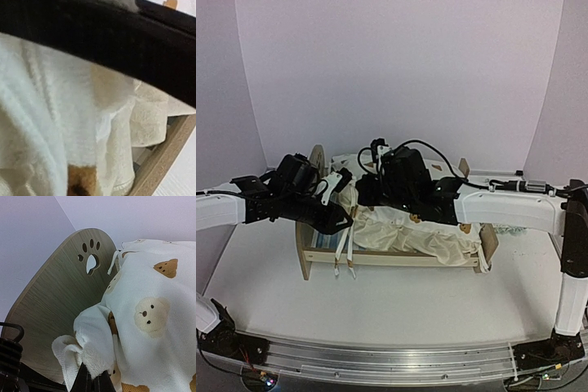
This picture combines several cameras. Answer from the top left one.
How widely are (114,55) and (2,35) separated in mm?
24

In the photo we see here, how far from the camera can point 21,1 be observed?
46mm

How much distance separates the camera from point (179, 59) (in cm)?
4.7

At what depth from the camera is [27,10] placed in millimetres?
47

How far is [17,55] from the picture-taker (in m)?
0.057

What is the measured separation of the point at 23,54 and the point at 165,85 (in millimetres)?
31

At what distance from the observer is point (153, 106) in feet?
0.692

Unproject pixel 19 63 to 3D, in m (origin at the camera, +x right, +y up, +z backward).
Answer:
(-0.017, 0.008, -0.058)

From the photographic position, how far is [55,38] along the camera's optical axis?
0.049m

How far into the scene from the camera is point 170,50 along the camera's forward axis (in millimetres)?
47

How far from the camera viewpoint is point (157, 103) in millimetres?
212

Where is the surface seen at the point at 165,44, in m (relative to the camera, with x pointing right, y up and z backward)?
(0.012, 0.009, -0.047)

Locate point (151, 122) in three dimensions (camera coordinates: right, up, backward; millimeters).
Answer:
(42, -19, -214)

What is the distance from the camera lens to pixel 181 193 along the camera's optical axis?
0.330 metres
